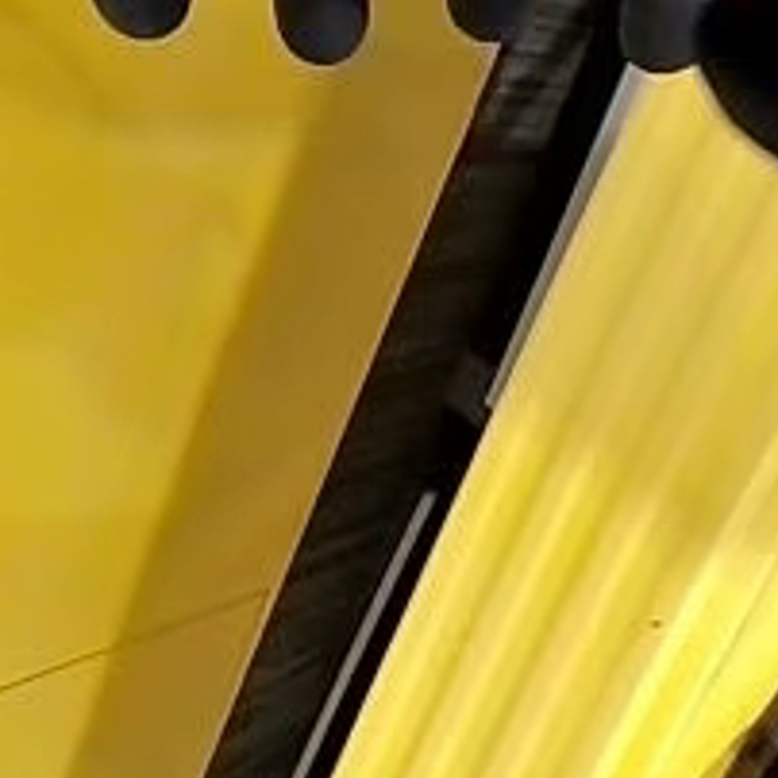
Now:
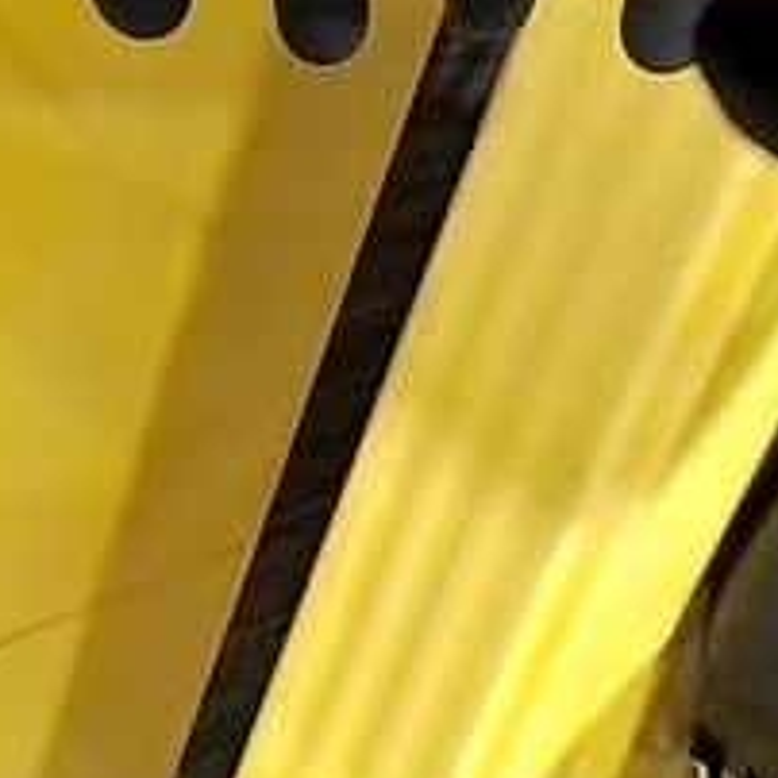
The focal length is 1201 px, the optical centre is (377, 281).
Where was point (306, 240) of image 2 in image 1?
[349, 280]
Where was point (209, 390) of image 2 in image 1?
[245, 428]
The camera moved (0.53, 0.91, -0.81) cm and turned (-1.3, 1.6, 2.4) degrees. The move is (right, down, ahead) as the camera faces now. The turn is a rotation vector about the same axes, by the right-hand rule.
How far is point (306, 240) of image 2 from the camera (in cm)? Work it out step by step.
Match in image 1: (349, 280)
Lens distortion: small
Corrected for the turn = (349, 280) rotated by (1.3, -1.6, -2.4) degrees = (315, 255)
Shift in y = 255 - 240 = 15 px
Pixels from centre = 255 - 281 = -26 px
Depth = (focal length * move down - pixels from centre * move ahead) / shift = (1201 * 0.91 - (-26) * (-0.81)) / 15 = (1092.91 - 21.06) / 15 = 1071.85 / 15 = 71.5 cm
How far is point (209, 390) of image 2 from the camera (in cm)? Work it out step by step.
Match in image 1: (245, 428)
Lens distortion: small
Corrected for the turn = (245, 428) rotated by (1.3, -1.6, -2.4) degrees = (217, 407)
Shift in y = 407 - 390 = 17 px
Pixels from centre = 407 - 281 = 126 px
Depth = (focal length * move down - pixels from centre * move ahead) / shift = (1201 * 0.91 - 126 * (-0.81)) / 17 = (1092.91 - (-102.06)) / 17 = 1194.97 / 17 = 70.3 cm
